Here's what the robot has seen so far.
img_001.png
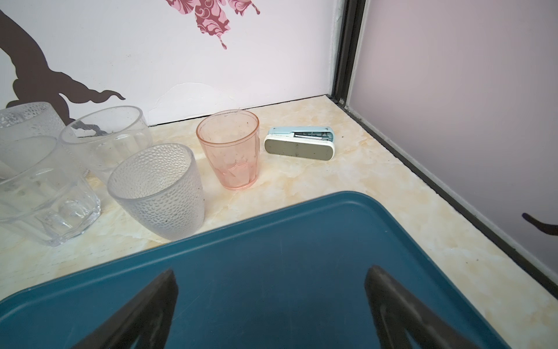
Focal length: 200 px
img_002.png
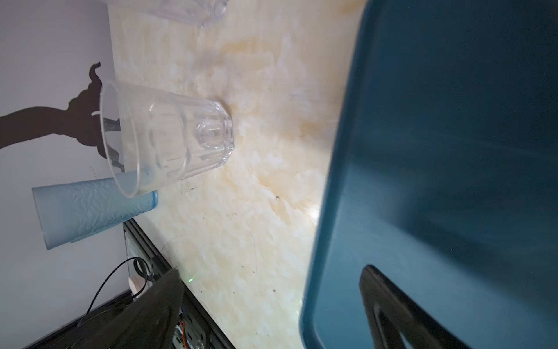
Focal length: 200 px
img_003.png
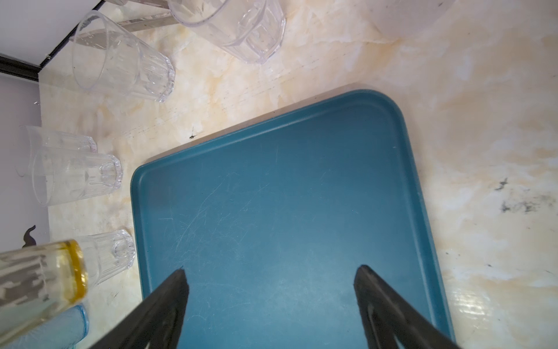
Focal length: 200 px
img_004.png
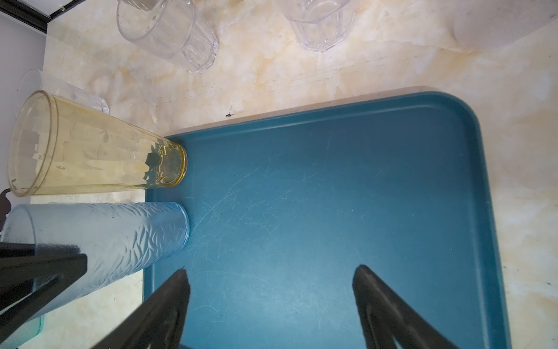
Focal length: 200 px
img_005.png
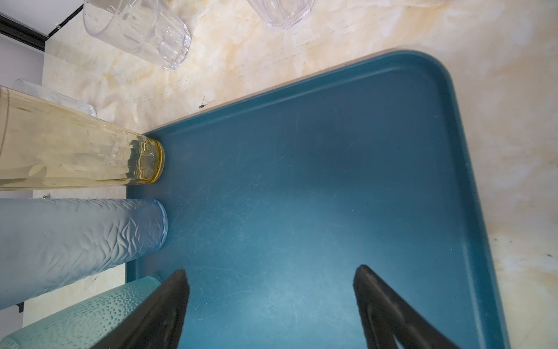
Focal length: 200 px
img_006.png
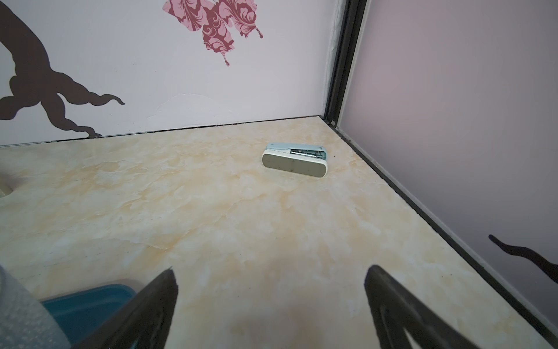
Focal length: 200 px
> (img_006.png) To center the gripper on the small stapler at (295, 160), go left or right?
Right.
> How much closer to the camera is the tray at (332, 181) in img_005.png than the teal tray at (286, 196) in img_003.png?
3.3 centimetres.
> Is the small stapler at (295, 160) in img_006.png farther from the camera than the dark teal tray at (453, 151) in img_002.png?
Yes.
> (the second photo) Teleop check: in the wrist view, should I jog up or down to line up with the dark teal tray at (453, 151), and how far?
Up by 5.2 centimetres.
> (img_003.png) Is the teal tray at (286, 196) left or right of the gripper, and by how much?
Right by 1.4 centimetres.
